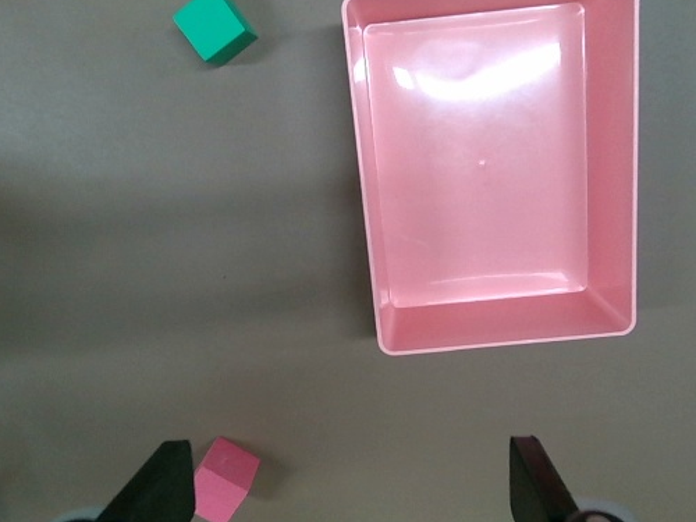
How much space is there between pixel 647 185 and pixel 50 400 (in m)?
0.73

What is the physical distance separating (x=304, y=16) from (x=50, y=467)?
0.62 meters

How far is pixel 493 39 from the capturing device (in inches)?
20.29

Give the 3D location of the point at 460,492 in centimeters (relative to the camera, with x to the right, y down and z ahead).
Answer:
(13.9, 28.6, 66.2)

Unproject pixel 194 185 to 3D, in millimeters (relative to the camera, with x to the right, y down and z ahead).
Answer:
(-163, -81, 586)

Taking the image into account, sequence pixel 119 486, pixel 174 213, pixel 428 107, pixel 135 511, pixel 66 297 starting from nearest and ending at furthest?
pixel 135 511
pixel 428 107
pixel 174 213
pixel 66 297
pixel 119 486

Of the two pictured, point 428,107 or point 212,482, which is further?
point 212,482

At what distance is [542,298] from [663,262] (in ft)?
0.45

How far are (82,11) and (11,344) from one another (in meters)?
0.38

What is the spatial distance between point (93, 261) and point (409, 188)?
14.16 inches

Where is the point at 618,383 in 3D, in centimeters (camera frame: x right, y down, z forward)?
(31.4, 14.2, 60.4)

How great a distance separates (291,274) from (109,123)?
0.25m

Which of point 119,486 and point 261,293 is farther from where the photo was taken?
point 119,486

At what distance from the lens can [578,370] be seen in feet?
1.98

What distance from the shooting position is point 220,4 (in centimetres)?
48.6

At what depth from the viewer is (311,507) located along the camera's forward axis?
2.248 ft

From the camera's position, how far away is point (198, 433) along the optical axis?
669 millimetres

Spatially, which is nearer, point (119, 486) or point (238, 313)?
point (238, 313)

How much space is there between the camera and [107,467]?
0.69 meters

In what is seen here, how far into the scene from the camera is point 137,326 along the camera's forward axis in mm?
636

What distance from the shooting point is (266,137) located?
56.4 cm

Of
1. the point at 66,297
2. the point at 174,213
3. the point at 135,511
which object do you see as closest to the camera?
the point at 135,511

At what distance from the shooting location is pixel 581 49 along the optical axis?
51.0 cm
